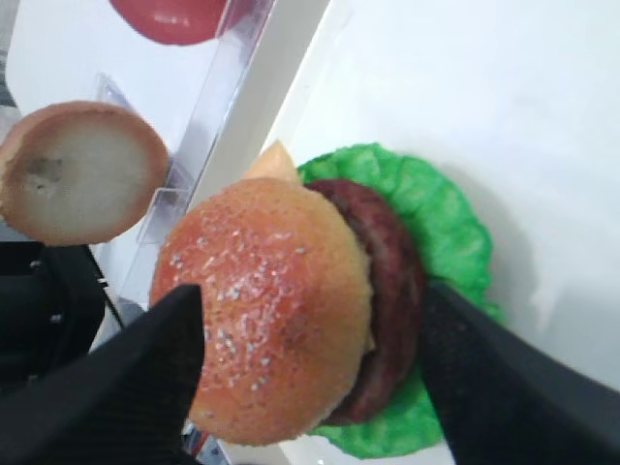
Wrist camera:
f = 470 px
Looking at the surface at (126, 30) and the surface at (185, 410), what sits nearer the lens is the surface at (185, 410).
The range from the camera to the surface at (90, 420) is 63 mm.
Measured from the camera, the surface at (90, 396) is 70 mm away.
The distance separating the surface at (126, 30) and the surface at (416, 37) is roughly 272 mm.
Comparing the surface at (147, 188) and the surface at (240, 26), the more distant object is the surface at (147, 188).
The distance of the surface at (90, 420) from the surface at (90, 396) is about 7 mm.
